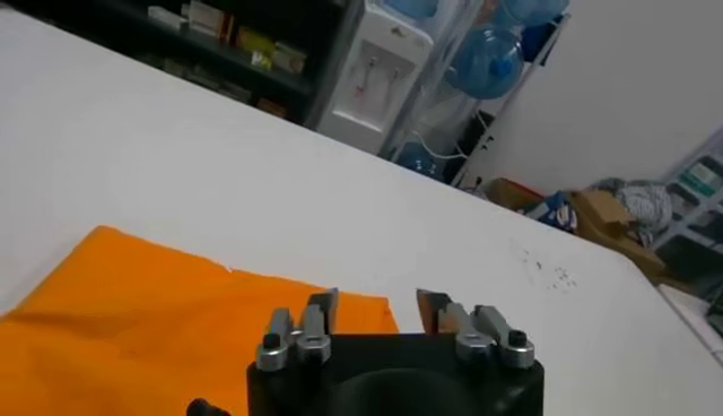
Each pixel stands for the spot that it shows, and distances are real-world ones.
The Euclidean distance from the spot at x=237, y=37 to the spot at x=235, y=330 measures 1.68 m.
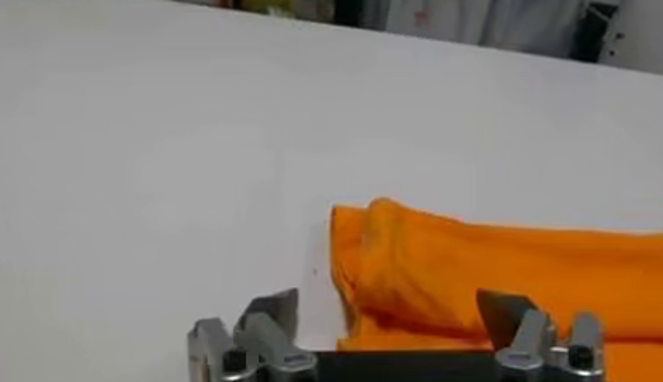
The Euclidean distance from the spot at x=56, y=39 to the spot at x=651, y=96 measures 0.60 m.
